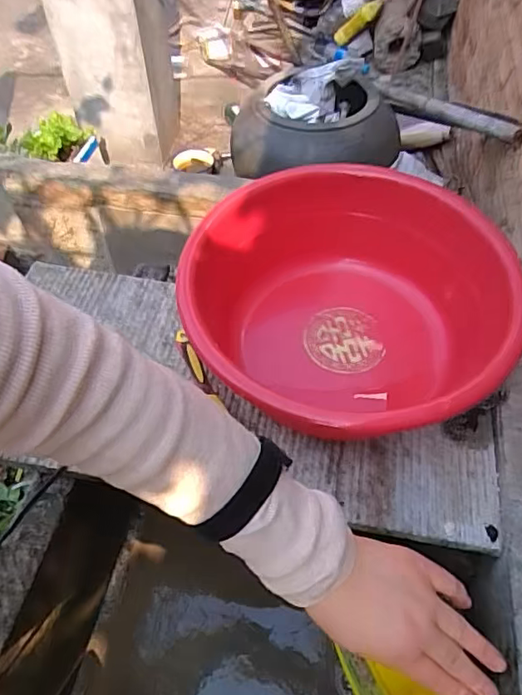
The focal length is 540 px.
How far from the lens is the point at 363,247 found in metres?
0.71

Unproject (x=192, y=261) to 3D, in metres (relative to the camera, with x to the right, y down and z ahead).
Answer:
(-0.072, -0.090, 0.571)

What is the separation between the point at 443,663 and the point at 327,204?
19.46 inches

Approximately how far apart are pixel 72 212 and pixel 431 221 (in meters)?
0.86

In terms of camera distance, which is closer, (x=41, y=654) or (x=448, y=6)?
(x=41, y=654)

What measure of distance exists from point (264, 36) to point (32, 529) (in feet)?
8.28

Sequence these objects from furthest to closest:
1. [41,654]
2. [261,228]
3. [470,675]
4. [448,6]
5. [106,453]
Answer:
1. [448,6]
2. [261,228]
3. [41,654]
4. [470,675]
5. [106,453]

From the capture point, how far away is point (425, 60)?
225.9 centimetres

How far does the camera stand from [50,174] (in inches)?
46.00

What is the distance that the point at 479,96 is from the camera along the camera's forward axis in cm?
141.8

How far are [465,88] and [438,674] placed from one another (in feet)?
5.80

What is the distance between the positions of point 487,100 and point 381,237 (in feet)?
3.00

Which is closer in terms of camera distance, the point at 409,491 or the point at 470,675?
the point at 470,675

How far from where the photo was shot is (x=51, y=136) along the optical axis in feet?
5.62

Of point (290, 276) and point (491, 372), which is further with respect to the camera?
point (290, 276)

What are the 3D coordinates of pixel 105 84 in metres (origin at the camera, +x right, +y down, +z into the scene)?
(-0.497, -0.840, 1.753)

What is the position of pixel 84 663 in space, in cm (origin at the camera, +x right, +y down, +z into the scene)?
(-21.1, 37.9, 64.3)

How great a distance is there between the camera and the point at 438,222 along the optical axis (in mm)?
651

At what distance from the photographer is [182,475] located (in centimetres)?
32.0

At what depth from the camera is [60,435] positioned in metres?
0.30

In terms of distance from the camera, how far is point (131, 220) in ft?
3.98

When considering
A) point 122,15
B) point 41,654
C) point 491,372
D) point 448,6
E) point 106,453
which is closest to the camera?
point 106,453

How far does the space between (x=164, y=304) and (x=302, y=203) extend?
0.698 feet
